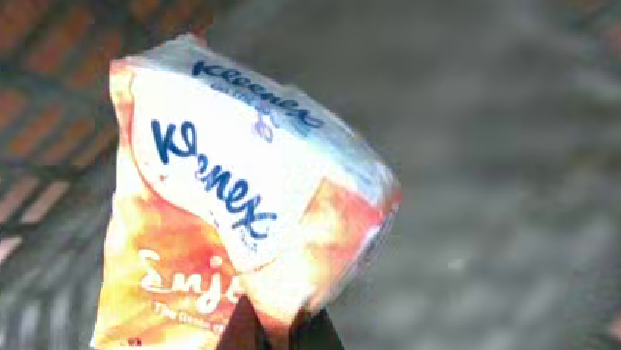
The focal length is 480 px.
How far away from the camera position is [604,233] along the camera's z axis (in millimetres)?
216

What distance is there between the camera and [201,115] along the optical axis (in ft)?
0.26

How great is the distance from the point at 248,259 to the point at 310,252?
1.0 cm

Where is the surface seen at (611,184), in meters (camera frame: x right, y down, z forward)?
(0.132, 0.004, 0.216)

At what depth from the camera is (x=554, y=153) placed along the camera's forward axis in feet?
0.71

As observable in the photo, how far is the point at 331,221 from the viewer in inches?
2.98

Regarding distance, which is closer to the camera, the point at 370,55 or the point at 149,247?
the point at 149,247

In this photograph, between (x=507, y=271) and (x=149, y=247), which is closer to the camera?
(x=149, y=247)

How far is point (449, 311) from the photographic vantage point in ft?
0.73

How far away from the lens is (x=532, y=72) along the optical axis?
21.5cm

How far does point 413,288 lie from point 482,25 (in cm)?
12.3

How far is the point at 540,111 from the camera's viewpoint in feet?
0.71

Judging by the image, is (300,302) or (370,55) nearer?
(300,302)

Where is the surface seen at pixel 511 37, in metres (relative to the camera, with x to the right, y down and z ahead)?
(0.090, -0.062, 0.215)

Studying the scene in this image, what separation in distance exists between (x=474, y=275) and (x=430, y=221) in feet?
0.10

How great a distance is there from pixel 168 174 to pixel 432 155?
0.16 metres

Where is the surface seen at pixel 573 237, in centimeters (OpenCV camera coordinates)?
(11.6, 2.7, 21.8)

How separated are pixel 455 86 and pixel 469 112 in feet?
0.04

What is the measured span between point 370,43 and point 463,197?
81 millimetres

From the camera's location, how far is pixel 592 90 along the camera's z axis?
0.21 m

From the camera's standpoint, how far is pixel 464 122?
21.6cm
